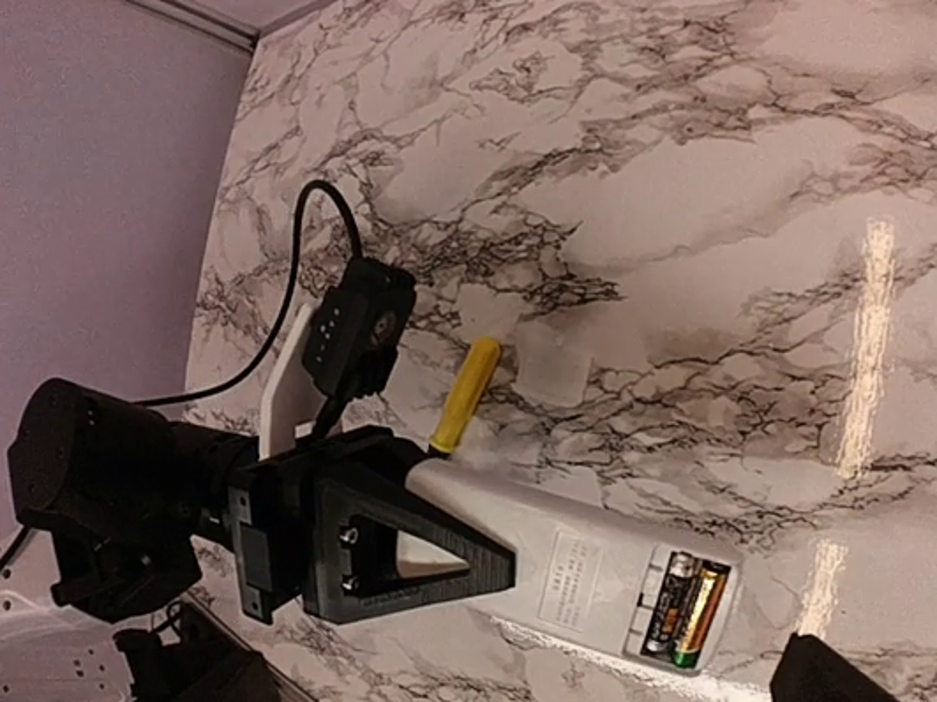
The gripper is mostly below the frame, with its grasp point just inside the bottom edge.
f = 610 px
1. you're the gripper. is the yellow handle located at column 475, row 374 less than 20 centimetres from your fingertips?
no
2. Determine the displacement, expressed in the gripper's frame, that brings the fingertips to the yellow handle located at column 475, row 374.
2.6 centimetres left, 8.5 centimetres down, 29.0 centimetres forward
